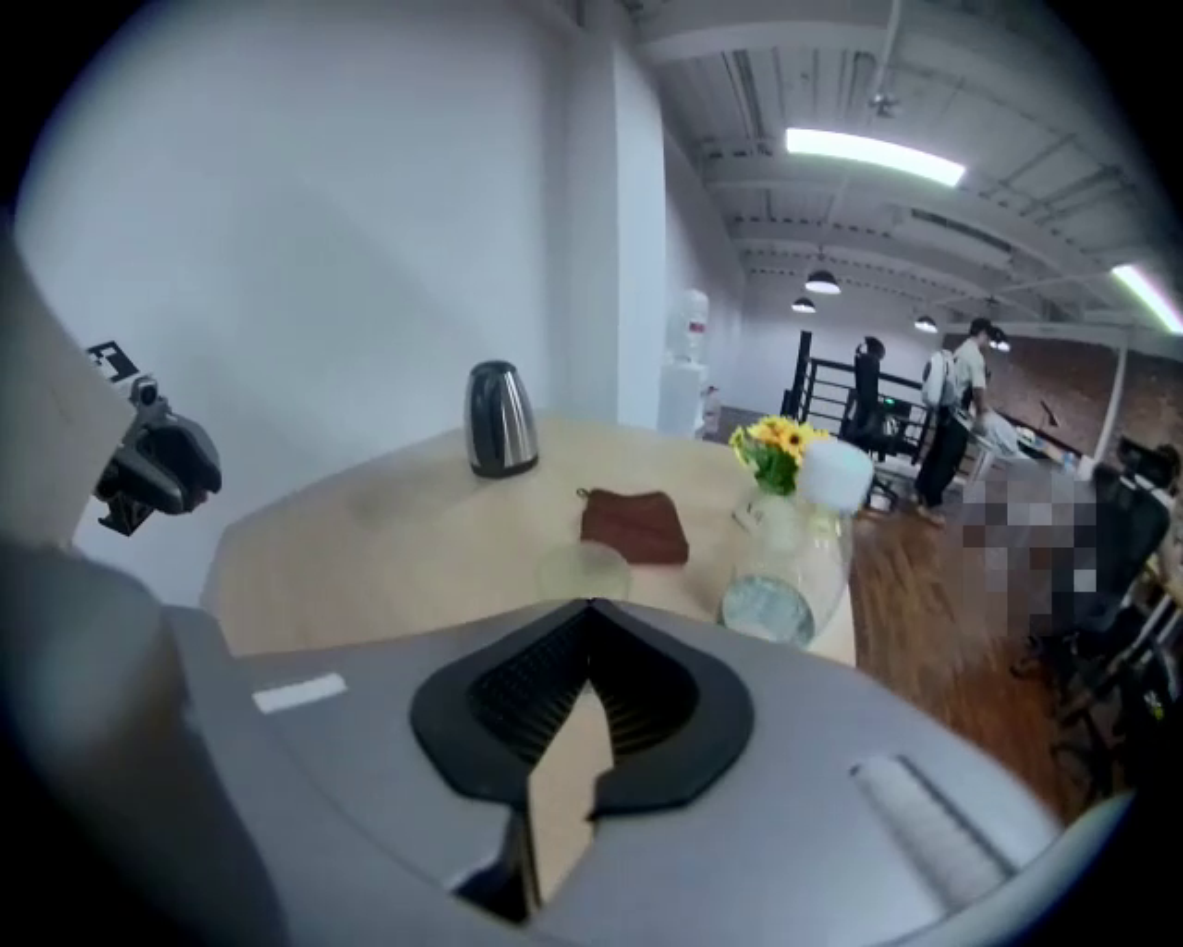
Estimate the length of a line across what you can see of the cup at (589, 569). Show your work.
True size ≈ 8.2 cm
Edges: (535, 571), (631, 568)
Size in pixels = √((631 - 535)² + (571 - 568)²) = 96 px
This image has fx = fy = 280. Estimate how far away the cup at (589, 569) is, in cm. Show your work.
Distance from the camera = focal length × true size / size in pixels = 280 × 8.2 / 96 = 23.9 cm
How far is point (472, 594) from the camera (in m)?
0.302
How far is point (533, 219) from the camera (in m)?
0.850
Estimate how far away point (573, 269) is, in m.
1.056
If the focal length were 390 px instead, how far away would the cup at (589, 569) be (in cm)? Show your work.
Distance from the camera = focal length × true size / size in pixels = 390 × 8.2 / 96 = 33.3 cm
